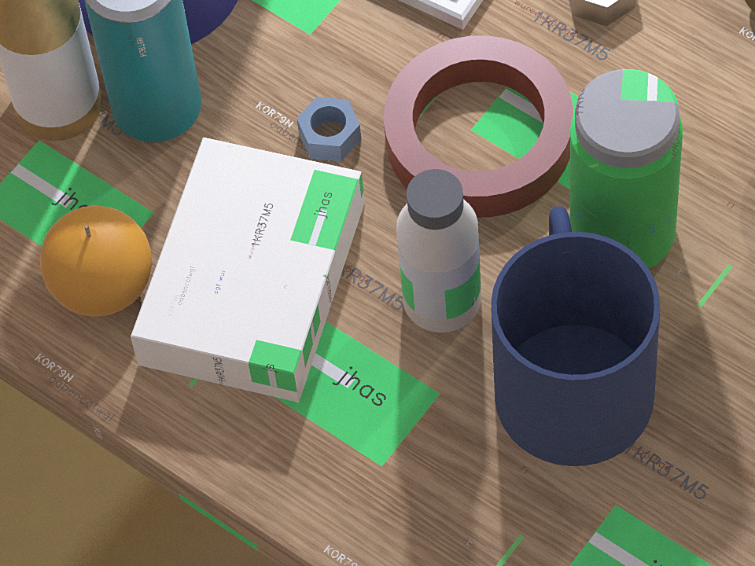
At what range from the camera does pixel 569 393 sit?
60.92 inches

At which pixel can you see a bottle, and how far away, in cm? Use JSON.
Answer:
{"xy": [439, 253], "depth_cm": 159.4}

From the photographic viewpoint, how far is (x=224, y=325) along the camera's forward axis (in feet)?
5.371

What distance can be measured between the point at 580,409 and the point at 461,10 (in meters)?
0.303

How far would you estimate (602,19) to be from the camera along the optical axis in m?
1.757

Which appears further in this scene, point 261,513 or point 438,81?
point 438,81

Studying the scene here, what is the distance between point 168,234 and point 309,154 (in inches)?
4.25

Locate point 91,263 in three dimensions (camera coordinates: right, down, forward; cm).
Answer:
(-15.7, -1.1, 163.9)

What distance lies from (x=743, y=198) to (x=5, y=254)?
0.424 metres

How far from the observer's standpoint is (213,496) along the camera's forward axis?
5.335 feet

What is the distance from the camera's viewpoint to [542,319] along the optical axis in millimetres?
1648

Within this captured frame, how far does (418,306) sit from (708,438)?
175mm

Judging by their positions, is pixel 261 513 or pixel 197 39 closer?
pixel 261 513

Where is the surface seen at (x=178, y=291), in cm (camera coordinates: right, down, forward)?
(-11.0, 0.5, 164.9)

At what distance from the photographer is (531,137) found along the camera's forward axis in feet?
5.666

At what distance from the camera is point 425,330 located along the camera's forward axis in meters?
1.669

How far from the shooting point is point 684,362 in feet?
5.417

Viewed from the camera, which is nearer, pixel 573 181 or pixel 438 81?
pixel 573 181

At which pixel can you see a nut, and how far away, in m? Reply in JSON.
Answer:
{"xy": [323, 115], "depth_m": 1.732}
